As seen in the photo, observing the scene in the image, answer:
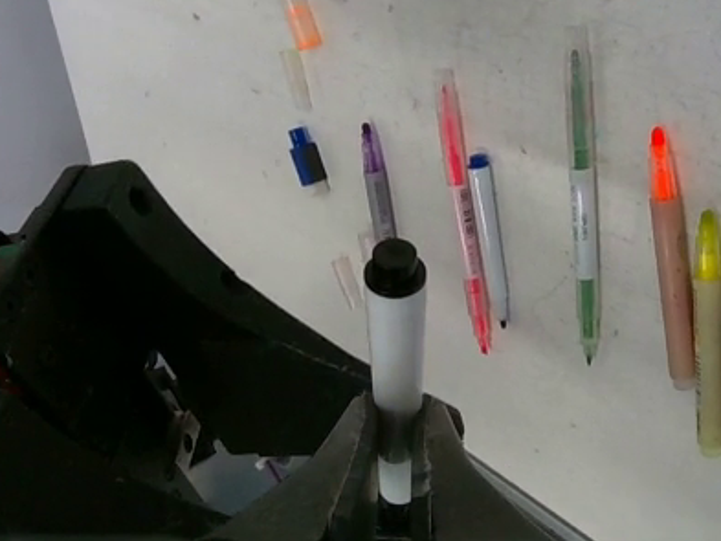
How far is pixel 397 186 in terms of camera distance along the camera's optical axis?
15.35 inches

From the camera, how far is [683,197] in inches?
10.22

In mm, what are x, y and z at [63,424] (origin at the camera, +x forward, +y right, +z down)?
(168, -68, 35)

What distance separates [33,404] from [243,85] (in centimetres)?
34.2

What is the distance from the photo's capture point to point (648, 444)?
1.037 ft

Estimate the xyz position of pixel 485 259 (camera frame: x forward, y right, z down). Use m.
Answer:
(0.349, 0.061, -0.005)

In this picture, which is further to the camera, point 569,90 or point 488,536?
point 569,90

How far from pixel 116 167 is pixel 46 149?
64.5cm

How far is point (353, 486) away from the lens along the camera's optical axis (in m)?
0.099

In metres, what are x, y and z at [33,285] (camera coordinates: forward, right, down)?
(0.167, -0.072, 0.004)

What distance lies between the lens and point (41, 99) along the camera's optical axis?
746mm

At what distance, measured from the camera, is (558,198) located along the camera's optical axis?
0.308 m

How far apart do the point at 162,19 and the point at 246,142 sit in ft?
0.352

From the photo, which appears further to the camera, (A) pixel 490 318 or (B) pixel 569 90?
(A) pixel 490 318

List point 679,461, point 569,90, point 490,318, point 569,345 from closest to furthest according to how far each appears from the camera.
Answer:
point 569,90, point 679,461, point 569,345, point 490,318

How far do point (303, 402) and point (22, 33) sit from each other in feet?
2.096

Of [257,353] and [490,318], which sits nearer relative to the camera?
[257,353]

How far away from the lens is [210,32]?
18.85 inches

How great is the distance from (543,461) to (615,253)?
0.142 m

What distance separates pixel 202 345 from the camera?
7.78 inches

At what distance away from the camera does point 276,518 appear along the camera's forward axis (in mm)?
84

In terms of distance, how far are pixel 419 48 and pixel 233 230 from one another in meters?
0.266

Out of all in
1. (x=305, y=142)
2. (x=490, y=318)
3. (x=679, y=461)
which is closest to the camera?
(x=679, y=461)
